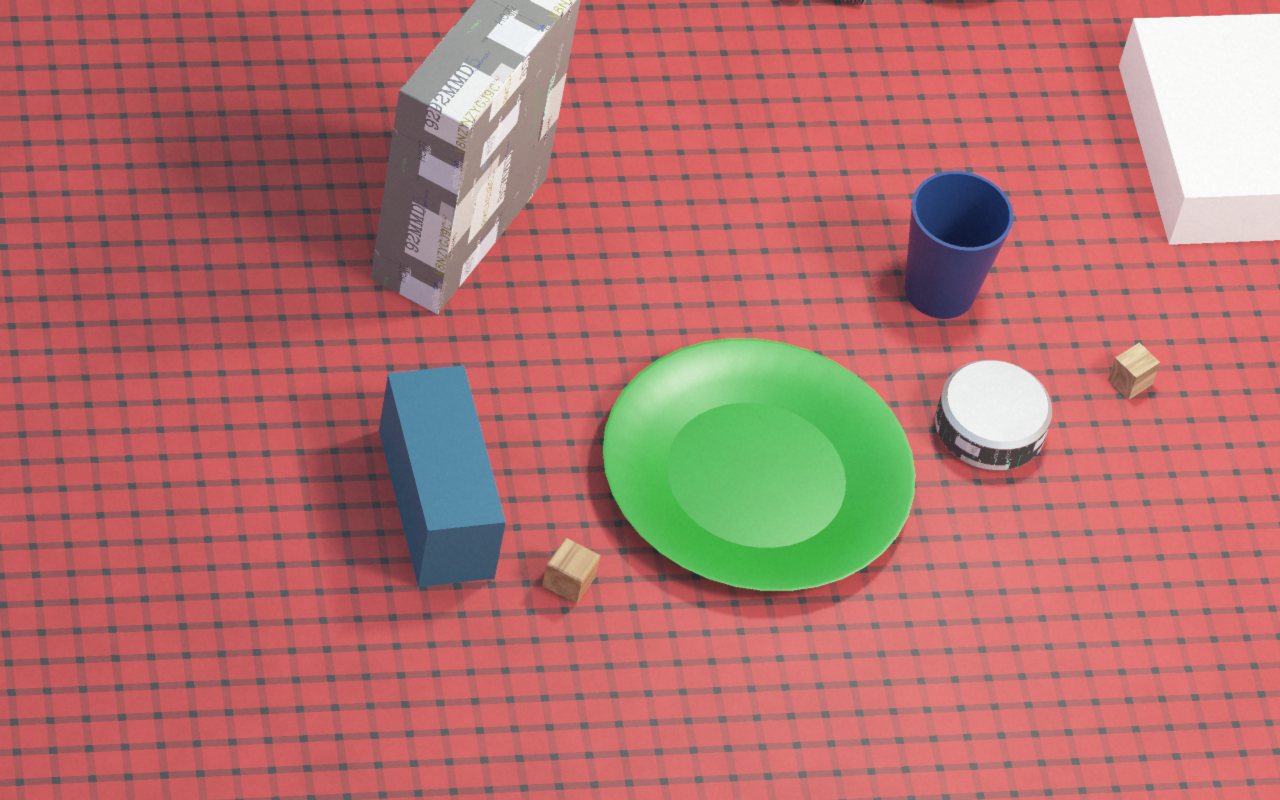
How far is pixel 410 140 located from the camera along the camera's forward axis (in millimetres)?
3960

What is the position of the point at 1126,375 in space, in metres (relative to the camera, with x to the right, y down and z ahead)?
(0.371, -0.019, 4.114)

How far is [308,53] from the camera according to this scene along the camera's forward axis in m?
4.229

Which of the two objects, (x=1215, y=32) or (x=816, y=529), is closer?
(x=816, y=529)

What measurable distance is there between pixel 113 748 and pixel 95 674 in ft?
0.211

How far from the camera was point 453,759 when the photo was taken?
3.840 meters

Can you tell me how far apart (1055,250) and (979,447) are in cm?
23.6

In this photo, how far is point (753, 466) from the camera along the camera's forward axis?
4.033 metres

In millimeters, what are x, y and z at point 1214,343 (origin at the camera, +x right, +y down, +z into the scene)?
(445, -44, 4173)

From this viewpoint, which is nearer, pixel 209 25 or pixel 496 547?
pixel 496 547

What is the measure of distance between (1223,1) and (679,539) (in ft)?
2.468

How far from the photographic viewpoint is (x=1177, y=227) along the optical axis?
421.2cm

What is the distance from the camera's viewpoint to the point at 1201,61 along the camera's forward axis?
4273mm

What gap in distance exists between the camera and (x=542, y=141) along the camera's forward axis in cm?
411.8

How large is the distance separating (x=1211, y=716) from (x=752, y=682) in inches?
13.41

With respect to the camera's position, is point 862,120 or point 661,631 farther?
point 862,120

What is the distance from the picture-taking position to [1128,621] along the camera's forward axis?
13.113ft
